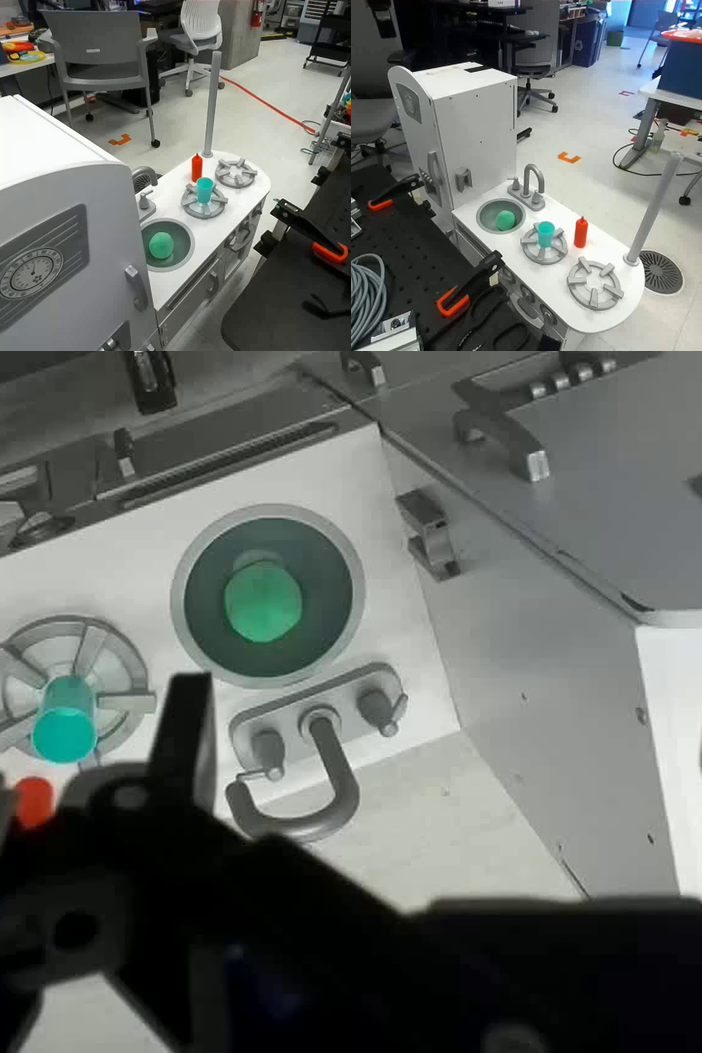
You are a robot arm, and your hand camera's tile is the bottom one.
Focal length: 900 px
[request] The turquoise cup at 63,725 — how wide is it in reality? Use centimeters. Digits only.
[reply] 4
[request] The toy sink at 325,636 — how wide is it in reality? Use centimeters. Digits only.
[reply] 16
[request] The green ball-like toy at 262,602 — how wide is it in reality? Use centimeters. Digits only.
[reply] 7
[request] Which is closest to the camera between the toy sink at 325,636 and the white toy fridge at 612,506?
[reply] white toy fridge
